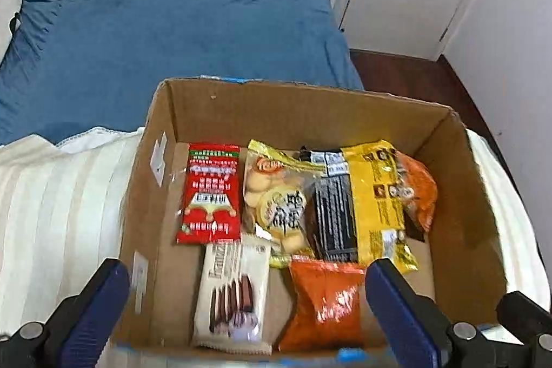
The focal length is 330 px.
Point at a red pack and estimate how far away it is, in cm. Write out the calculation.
Location: (208, 194)
Endpoints: (183, 193), (240, 195)
Size in the image = sqrt((240 - 183)^2 + (195 - 193)^2) = 57 px
Actual size ≈ 5.7 cm
Distance = focal length * actual size / size in the image = 330 * 5.7 / 57 = 33.0 cm
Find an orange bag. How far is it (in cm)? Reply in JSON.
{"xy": [325, 302], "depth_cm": 28.0}
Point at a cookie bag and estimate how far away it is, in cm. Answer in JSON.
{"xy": [279, 202], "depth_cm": 31.9}
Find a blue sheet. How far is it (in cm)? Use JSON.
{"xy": [168, 45], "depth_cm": 100.6}
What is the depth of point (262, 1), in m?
1.222
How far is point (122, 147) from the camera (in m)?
0.394
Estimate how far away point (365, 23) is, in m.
1.813
